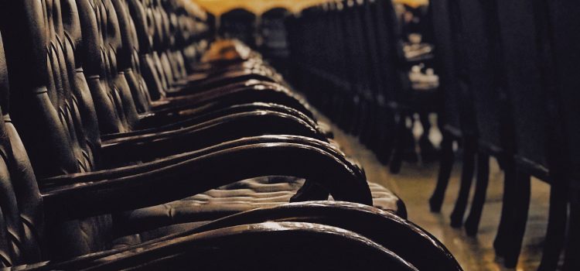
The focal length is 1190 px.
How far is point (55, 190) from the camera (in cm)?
161.2
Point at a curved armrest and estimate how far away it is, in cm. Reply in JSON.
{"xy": [208, 180], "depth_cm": 160.2}
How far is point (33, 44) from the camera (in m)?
1.618
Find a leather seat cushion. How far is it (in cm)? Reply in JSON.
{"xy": [229, 207], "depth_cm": 196.3}
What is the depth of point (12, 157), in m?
1.536
